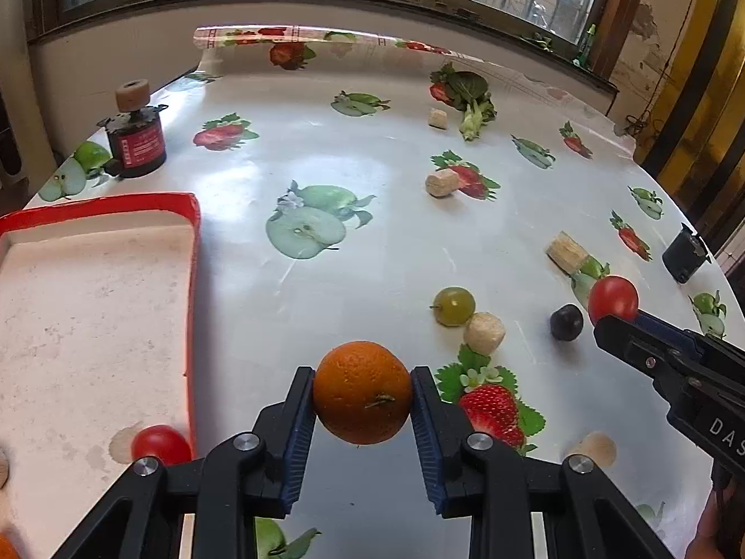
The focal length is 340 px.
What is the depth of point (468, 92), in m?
0.470
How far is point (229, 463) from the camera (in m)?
0.070
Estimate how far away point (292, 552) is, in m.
0.127
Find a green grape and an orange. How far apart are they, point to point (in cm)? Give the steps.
Green grape: pixel (454, 303), depth ≈ 21.0 cm
Orange: pixel (361, 386), depth ≈ 10.3 cm
Gap in the image plane ≈ 6.2 cm
Depth gap = 21.0 - 10.3 = 10.7 cm
Distance = √(gap in the image plane² + depth gap²) = √(6.2² + 10.7²) = 12.4 cm
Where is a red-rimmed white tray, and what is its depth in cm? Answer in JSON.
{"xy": [86, 321], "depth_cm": 16.9}
